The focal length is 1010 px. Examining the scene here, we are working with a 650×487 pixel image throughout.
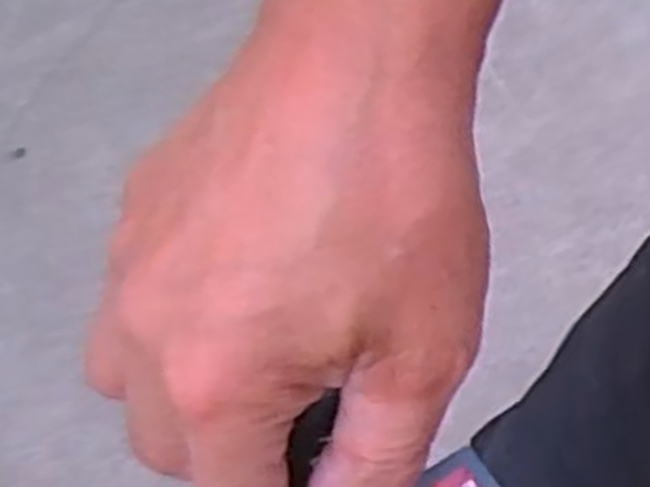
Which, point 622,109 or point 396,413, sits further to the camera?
point 622,109

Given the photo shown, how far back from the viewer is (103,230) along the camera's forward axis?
1.377 meters

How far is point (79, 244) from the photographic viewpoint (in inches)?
53.59

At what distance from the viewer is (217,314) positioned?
225 millimetres

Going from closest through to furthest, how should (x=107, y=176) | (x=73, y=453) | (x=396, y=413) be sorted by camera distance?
(x=396, y=413), (x=73, y=453), (x=107, y=176)

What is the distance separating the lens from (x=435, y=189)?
0.225 metres

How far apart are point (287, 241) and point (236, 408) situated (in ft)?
0.132

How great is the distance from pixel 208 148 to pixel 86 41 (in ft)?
4.525

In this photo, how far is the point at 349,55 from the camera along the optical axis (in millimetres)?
217

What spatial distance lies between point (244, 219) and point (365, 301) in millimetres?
33

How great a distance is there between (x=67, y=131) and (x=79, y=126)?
0.019m

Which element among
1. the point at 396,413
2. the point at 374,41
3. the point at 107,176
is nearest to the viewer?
the point at 374,41

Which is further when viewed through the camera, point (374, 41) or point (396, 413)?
point (396, 413)

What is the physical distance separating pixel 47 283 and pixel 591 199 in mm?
753

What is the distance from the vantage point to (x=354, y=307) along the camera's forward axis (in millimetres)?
224

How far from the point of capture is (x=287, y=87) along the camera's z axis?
0.223 metres

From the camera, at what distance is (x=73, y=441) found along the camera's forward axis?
1232 millimetres

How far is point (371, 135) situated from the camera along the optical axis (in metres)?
0.220

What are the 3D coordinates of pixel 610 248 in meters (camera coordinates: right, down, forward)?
(0.393, 0.007, 1.378)

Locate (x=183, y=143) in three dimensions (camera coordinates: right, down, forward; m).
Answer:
(-0.035, -0.025, 0.250)

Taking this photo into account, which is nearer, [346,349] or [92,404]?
[346,349]

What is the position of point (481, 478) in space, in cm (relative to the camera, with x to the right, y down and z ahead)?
(4.5, 6.8, 29.2)
